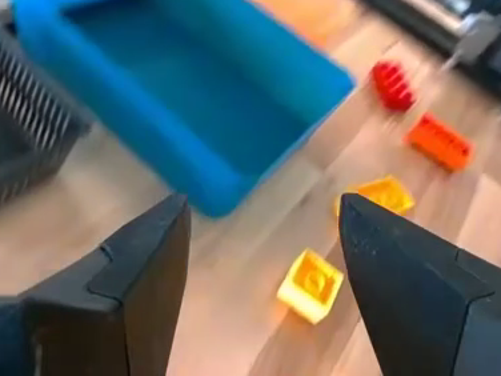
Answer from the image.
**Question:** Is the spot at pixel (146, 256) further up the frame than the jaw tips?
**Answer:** No.

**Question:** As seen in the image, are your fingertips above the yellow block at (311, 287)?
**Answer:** Yes.

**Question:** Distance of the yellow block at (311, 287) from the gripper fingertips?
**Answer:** About 201 millimetres.

